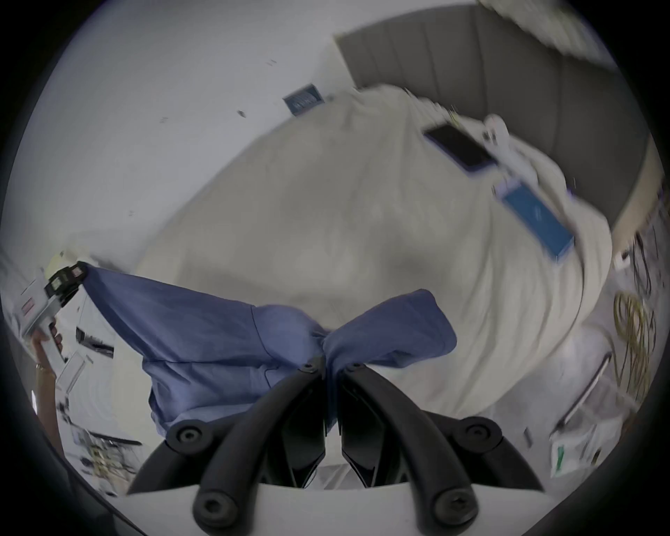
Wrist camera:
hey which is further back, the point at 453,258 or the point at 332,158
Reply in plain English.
Between the point at 453,258 and the point at 332,158, the object deeper in the scene is the point at 332,158.
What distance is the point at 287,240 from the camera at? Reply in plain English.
Relative to the camera, the point at 287,240 sits at a depth of 0.251 m.
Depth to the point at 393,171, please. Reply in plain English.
From where the picture was taken, the point at 393,171 is about 0.223 m away.
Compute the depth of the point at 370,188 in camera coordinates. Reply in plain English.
Measured from the camera, the point at 370,188 is 0.227 m away.
